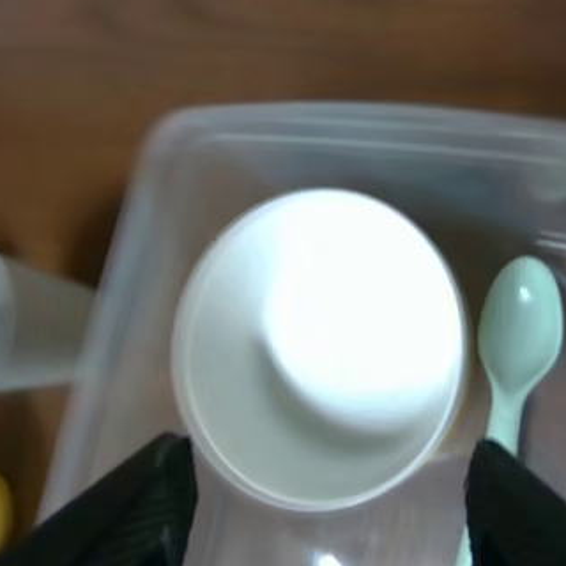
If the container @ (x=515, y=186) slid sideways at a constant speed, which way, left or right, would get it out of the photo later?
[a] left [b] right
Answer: a
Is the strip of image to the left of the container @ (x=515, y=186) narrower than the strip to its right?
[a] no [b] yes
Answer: a
